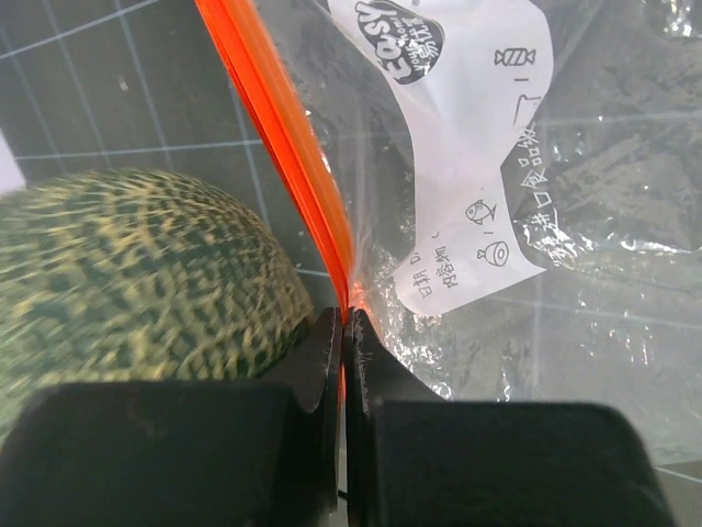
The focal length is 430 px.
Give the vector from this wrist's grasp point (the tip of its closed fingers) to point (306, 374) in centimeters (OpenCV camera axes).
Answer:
(-0.6, 0.4, -6.4)

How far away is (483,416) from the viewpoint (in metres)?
0.033

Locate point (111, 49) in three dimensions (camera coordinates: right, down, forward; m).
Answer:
(-0.207, -0.183, 0.364)

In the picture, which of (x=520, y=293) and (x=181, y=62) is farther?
(x=181, y=62)

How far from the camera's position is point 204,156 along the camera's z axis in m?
0.362

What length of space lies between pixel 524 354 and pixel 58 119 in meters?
0.514

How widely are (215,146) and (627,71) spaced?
11.23 inches

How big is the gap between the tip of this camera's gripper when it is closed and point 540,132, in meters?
0.149

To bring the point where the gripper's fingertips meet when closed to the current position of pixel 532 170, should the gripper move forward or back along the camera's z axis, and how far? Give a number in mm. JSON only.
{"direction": "forward", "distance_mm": 78}

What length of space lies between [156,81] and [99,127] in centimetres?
11.8

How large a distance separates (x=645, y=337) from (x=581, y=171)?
0.102 metres

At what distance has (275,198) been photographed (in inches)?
13.43

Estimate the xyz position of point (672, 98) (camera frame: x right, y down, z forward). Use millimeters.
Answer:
(142, -73, 188)

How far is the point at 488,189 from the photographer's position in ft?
0.787

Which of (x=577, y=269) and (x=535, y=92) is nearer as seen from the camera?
(x=535, y=92)

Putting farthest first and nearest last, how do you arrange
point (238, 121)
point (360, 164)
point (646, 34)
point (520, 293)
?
point (238, 121) → point (360, 164) → point (520, 293) → point (646, 34)

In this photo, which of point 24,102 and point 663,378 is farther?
point 24,102

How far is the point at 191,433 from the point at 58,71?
51.9cm

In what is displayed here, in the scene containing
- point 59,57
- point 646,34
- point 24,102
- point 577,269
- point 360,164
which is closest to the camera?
point 646,34

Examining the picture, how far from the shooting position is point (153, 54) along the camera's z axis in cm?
34.1

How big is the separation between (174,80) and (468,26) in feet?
0.787

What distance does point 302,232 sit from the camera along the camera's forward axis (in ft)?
1.126

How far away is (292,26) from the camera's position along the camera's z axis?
10.45 inches

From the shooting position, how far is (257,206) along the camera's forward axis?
357 millimetres

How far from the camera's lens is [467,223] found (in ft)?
0.825

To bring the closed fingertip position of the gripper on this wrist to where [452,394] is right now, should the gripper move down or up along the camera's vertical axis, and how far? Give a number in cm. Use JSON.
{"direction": "down", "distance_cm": 8.2}

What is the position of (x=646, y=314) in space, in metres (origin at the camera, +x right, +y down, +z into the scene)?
(0.160, 0.028, 0.232)
